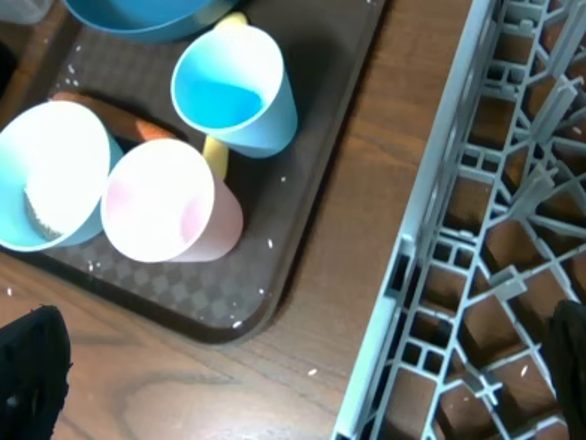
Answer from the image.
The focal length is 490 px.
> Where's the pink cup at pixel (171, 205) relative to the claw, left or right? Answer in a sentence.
Compared with the jaws, the pink cup at pixel (171, 205) is off to the left.
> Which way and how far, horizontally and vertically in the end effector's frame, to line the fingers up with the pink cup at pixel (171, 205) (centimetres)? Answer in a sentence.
The sideways and vertical offset from the gripper's axis to the pink cup at pixel (171, 205) is 9.5 centimeters to the left and 10.4 centimeters down.
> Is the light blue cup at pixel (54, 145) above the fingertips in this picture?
Yes.
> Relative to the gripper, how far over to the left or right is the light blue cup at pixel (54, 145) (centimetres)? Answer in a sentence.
Lining my fingers up with the light blue cup at pixel (54, 145) takes a sideways move of 20.8 centimeters to the left.
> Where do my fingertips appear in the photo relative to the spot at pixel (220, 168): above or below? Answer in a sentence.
The fingertips appear below the spot at pixel (220, 168) in the photo.
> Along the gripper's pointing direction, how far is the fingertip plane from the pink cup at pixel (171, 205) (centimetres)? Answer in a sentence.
For the fingertips to be even with the pink cup at pixel (171, 205), the arm must advance 24.3 centimeters.
